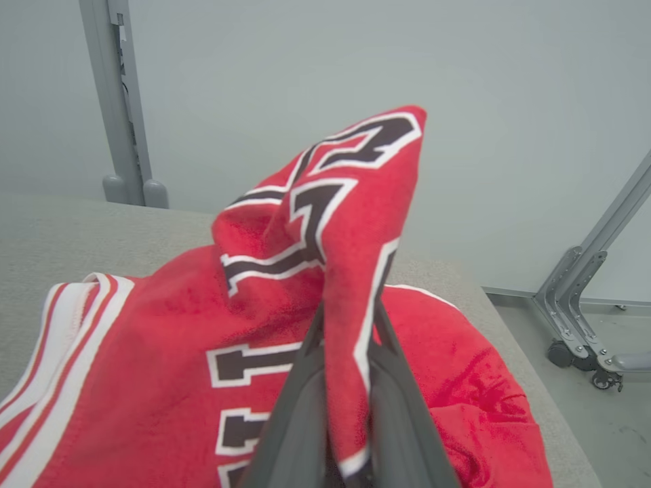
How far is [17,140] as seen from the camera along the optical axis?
607mm

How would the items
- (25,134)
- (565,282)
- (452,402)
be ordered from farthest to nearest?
1. (565,282)
2. (25,134)
3. (452,402)

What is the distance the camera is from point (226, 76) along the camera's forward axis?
57.0cm

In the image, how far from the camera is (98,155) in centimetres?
63.3

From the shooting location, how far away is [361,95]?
0.592 meters

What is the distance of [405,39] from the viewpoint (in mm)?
548

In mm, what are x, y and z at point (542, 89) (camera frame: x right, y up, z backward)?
(383, 274, -587)

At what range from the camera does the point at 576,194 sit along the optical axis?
0.695m

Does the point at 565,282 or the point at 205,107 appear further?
the point at 565,282

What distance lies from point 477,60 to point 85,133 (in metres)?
0.683

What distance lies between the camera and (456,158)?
654 millimetres

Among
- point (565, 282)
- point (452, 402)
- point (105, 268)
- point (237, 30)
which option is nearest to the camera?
point (452, 402)

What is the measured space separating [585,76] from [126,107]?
0.799 metres

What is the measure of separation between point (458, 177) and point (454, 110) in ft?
0.431

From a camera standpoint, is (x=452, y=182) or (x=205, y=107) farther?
(x=452, y=182)

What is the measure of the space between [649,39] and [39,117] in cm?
104.3

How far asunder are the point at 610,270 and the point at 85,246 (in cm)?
105.7

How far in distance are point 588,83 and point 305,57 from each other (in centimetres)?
49.6

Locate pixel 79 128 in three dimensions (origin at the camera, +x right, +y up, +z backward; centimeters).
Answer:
(-42.8, 20.0, -60.5)

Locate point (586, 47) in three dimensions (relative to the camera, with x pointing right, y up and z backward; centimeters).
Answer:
(43.8, 33.1, -55.1)

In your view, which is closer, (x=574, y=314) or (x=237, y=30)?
(x=237, y=30)

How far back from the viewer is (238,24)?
53.2cm

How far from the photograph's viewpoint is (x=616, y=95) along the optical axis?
58.8 cm
